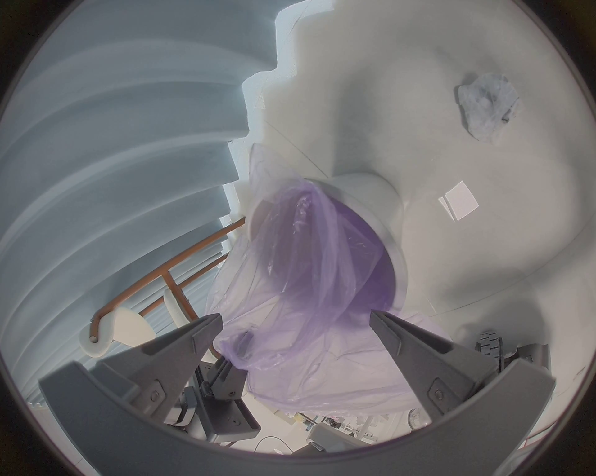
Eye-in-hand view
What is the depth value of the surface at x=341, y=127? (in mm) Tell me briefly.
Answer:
Looks like 297 millimeters.
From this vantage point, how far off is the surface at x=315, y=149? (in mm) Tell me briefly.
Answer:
About 358 millimeters.
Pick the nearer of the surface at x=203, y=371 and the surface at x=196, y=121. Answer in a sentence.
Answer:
The closer one is the surface at x=203, y=371.
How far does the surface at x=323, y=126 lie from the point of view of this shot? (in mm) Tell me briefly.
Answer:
About 318 millimeters.
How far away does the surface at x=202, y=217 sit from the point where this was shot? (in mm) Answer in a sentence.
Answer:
That's 588 millimeters.
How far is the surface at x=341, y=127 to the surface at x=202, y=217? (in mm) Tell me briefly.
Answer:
580 millimeters or so.
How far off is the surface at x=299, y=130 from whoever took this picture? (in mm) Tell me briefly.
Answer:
Somewhere near 356 millimeters.
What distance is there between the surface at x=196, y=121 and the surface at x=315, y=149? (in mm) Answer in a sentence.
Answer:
They're about 289 millimeters apart.
